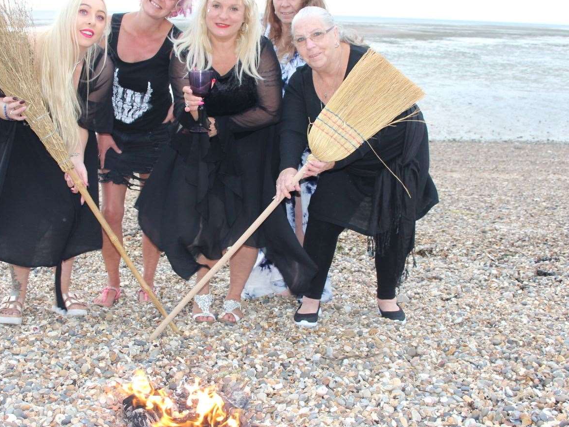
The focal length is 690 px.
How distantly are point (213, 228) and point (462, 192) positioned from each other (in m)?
5.88

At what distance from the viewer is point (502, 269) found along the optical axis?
5704 mm

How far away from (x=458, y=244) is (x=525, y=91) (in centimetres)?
1973

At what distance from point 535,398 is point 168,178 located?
7.58ft

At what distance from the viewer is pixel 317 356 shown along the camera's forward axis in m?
3.92

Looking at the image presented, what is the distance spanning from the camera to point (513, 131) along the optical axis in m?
17.9

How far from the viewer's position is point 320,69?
3.89 metres

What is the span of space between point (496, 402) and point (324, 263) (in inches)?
50.6

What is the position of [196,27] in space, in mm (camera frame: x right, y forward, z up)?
(-490, 3806, 1037)

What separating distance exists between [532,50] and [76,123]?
43135mm

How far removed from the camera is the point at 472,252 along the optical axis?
6.18 m

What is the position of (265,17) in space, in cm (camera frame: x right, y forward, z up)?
(-13, 444, 127)

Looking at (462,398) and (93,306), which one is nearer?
(462,398)

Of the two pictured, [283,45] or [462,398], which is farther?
[283,45]

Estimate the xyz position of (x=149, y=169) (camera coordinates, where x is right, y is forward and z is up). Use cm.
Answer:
(-84, 422, 27)

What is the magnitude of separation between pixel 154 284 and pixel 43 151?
145cm

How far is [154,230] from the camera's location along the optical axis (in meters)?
4.14

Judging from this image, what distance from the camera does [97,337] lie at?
3.98 metres

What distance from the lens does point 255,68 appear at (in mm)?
3903

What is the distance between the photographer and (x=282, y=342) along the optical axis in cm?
409
